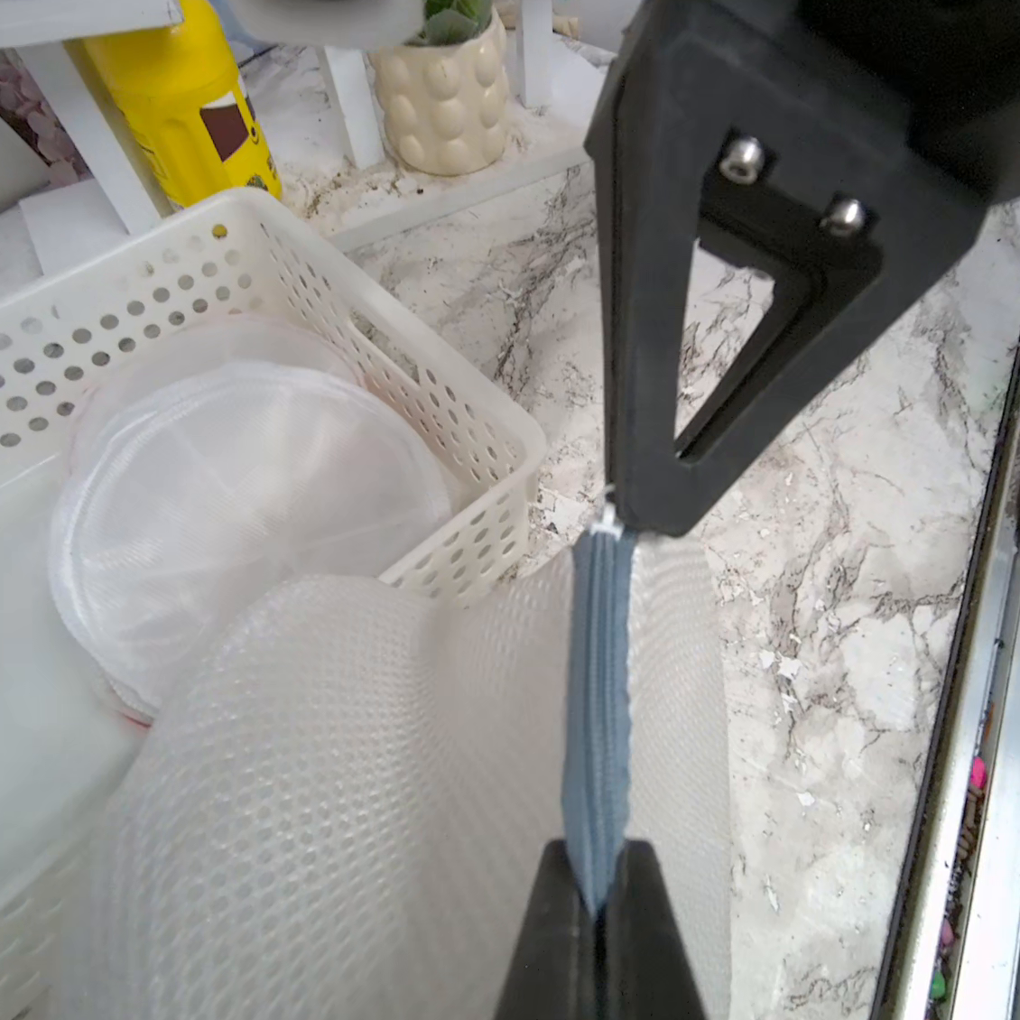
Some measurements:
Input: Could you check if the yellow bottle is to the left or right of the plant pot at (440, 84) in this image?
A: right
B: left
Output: B: left
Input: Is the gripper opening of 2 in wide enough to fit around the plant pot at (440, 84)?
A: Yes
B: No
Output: B: No
